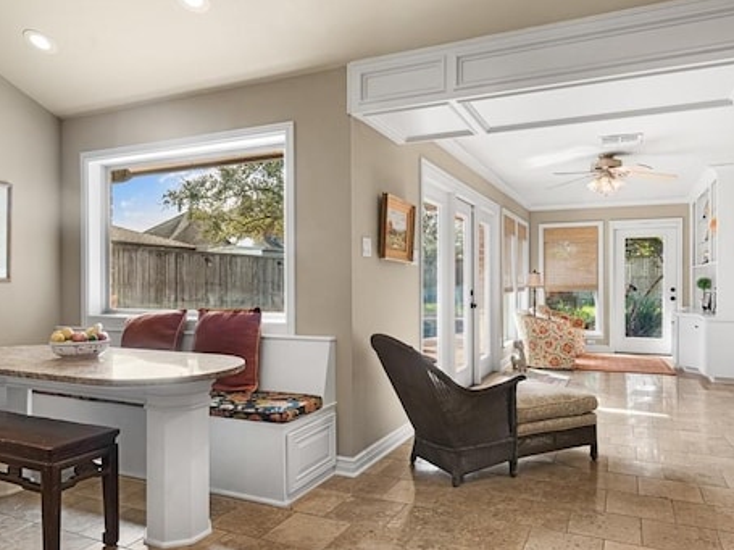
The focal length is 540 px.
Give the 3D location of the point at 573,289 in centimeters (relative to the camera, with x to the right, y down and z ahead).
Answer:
(346, 24, 907)

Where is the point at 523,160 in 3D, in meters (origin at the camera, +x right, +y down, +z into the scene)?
(1.66, -1.22, 5.73)

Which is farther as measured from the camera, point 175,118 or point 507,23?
point 175,118

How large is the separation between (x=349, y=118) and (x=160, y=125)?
60.9 inches

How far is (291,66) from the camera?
10.9ft

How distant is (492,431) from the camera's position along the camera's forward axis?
10.6ft

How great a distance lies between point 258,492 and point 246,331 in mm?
962

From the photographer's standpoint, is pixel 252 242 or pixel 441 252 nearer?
pixel 252 242

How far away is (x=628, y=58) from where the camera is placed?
2605 mm

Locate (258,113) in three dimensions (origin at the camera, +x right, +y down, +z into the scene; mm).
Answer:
(-703, -1052, 3540)

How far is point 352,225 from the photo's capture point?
10.8 feet

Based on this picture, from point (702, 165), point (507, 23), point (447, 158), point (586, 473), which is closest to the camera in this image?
point (507, 23)

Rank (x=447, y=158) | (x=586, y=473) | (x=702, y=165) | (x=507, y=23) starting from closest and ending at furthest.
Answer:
(x=507, y=23)
(x=586, y=473)
(x=447, y=158)
(x=702, y=165)

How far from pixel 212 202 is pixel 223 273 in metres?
0.55

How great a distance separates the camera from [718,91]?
2970mm

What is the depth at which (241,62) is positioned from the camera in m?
3.31

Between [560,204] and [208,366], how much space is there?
24.5ft

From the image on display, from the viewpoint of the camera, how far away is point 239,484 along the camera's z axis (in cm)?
304

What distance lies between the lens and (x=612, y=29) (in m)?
2.63

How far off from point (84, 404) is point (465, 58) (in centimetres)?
307

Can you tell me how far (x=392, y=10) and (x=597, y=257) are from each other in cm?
715

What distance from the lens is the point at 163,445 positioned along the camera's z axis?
2.43m

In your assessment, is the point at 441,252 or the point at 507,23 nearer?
the point at 507,23
